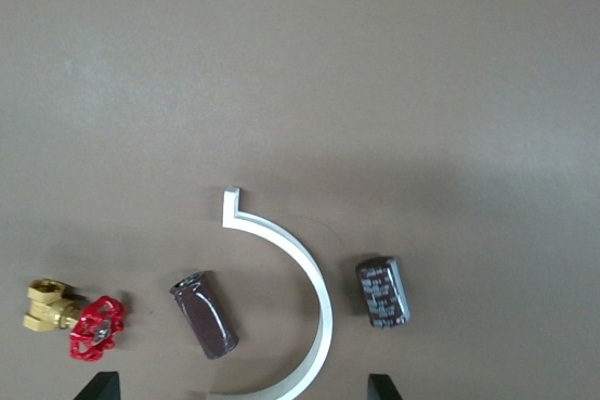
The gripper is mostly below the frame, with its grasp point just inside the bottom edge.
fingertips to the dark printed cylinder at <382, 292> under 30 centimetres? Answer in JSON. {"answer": true}
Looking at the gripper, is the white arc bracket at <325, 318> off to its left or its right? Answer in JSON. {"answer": "right"}
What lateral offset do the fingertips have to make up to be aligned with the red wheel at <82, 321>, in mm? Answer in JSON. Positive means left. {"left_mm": 123}
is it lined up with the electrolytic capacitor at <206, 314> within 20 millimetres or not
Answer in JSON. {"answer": false}
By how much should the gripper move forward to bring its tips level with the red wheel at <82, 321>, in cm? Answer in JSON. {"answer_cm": 13}
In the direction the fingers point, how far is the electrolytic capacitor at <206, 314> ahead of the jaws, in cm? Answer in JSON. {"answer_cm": 15}
